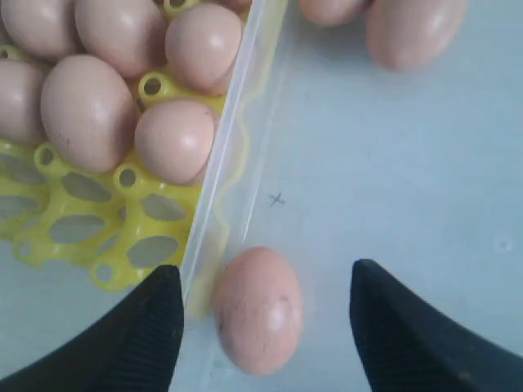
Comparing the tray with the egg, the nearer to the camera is the egg.
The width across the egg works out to 40 mm.
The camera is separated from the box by 193 mm.
